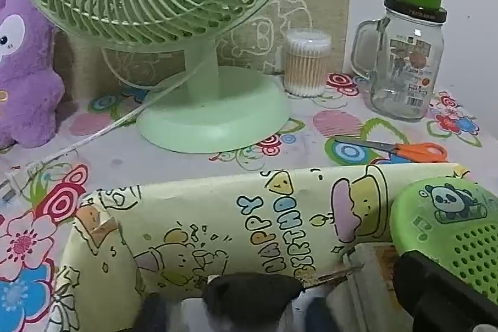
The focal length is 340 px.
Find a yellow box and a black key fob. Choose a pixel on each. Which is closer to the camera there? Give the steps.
Yellow box: pixel (230, 210), depth: about 15.2 cm
Black key fob: pixel (250, 299), depth: about 12.4 cm
Comparison: 12.4 < 15.2
Closer to the camera: black key fob
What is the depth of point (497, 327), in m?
0.055
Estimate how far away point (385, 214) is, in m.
0.163
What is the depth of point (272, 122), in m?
0.340
